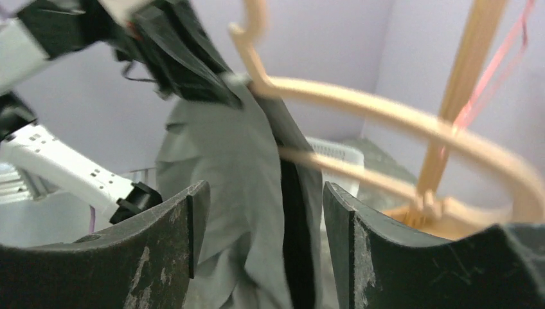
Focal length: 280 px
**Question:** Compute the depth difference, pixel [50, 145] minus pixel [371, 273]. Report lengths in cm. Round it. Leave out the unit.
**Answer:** 38

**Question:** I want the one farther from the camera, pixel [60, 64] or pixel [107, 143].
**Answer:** pixel [107, 143]

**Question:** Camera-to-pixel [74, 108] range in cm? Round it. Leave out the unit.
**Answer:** 66

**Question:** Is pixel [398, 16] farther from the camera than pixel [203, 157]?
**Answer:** Yes

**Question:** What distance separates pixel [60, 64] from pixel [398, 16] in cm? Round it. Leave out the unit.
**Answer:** 90

